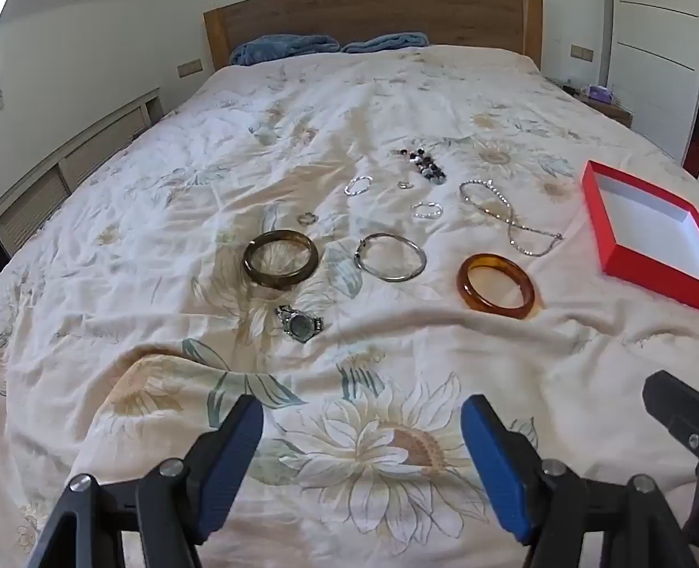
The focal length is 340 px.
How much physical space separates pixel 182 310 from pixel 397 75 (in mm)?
1076

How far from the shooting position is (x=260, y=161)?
1.738 ft

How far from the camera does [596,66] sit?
4.620 ft

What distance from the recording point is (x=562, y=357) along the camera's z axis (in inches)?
8.88

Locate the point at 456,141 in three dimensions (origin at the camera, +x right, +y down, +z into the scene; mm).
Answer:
(174, -240, 515)

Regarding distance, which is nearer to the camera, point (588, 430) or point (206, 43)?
point (588, 430)

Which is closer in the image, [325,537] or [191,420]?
[325,537]

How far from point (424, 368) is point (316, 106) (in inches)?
30.21

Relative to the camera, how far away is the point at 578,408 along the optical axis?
0.621 ft

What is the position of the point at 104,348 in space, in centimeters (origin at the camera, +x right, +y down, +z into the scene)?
(-24.3, 5.9, 26.9)

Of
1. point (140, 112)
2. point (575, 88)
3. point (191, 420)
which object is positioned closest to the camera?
point (191, 420)

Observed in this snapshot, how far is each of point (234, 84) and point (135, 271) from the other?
4.140 ft

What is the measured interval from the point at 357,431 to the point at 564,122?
2.709 ft

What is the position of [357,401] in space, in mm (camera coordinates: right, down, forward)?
(5, 79, 220)

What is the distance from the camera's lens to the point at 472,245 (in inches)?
13.06

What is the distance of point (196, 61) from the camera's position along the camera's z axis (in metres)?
1.637

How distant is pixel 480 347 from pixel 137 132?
218.2 centimetres

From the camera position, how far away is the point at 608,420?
174mm

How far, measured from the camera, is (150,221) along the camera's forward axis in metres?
0.432

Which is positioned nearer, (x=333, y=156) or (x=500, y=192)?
(x=500, y=192)

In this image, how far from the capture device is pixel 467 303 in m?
0.274

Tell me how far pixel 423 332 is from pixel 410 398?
2.19 inches

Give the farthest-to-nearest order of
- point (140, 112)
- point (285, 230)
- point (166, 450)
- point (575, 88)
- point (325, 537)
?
point (140, 112) > point (575, 88) > point (285, 230) > point (166, 450) > point (325, 537)
